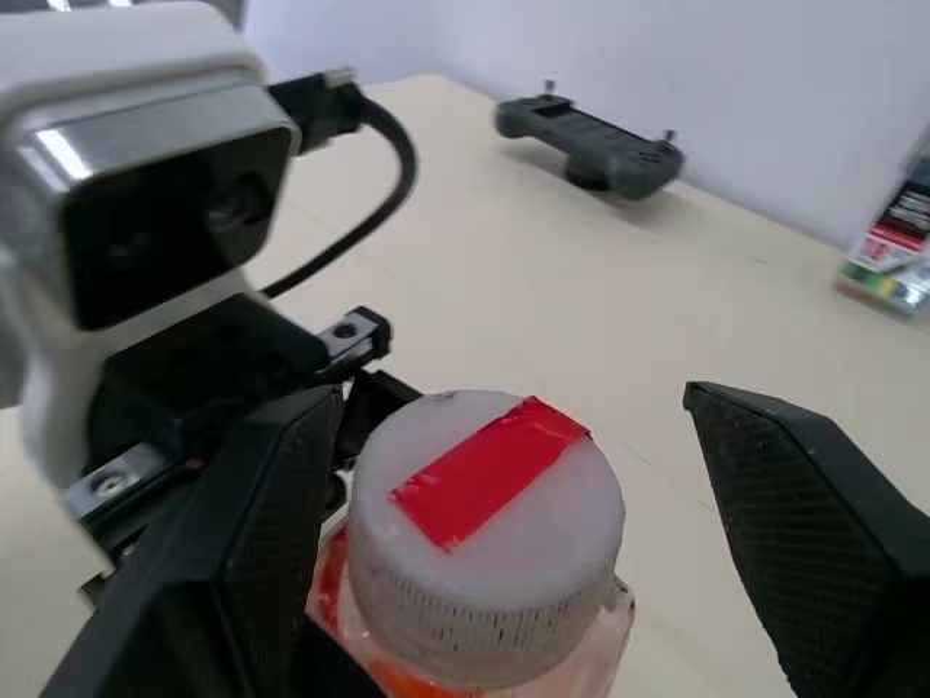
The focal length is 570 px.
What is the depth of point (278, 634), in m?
0.068
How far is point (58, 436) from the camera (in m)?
0.130
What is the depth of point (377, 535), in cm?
8.5
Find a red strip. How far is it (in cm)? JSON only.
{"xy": [467, 486], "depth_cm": 9.1}
